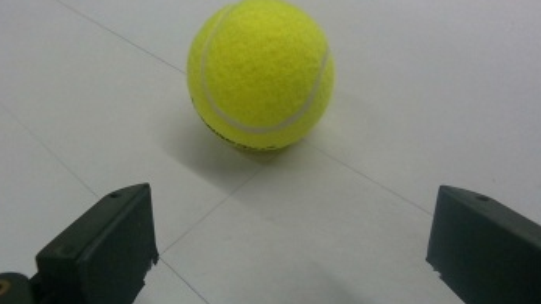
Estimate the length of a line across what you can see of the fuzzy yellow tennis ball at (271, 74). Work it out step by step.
Actual span ≈ 6.2 cm
Opposite edges: (187, 74), (332, 74)
Span in pixels = 332 - 187 = 145 px
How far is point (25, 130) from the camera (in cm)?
18.4
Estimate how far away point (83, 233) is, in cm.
7.0
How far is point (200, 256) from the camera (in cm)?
13.8
